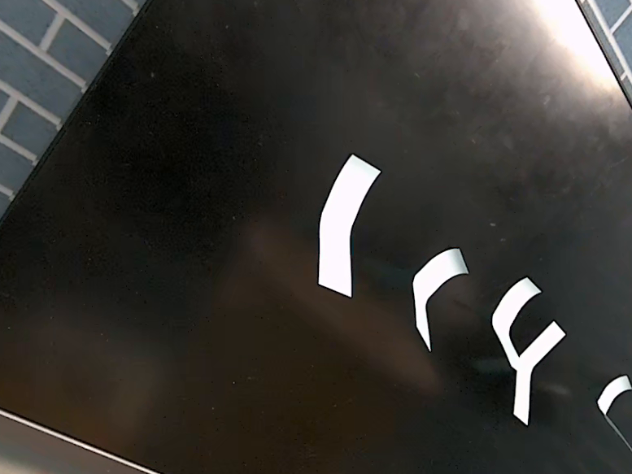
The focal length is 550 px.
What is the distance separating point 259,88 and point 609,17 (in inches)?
21.63

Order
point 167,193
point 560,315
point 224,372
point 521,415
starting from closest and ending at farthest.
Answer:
point 167,193
point 224,372
point 560,315
point 521,415

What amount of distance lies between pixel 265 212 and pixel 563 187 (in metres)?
0.184

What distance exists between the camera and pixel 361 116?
28.2cm

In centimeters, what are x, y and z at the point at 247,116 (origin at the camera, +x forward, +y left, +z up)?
(26.8, 3.1, 5.1)

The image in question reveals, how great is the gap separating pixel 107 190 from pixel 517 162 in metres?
0.221

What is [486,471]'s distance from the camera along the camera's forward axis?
1.377ft

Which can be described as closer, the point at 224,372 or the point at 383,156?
the point at 383,156

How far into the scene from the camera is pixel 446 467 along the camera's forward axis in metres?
0.405

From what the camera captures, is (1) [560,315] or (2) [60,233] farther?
(1) [560,315]

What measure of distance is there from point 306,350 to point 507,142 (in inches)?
6.43

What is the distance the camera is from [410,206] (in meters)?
0.309

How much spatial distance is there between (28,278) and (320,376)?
6.63 inches

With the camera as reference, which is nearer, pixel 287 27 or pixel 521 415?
pixel 287 27

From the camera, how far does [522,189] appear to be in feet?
1.064

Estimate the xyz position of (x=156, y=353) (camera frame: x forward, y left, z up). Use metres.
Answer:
(0.303, 0.087, -0.062)

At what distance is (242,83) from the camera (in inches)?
10.29

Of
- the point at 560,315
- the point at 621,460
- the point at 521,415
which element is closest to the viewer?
the point at 560,315

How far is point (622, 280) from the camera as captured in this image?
0.377m

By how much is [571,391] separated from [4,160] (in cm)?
53.5

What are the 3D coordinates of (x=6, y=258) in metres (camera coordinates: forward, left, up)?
(0.263, 0.142, -0.011)

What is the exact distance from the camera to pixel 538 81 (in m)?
0.299

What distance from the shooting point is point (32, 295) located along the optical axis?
0.893 feet
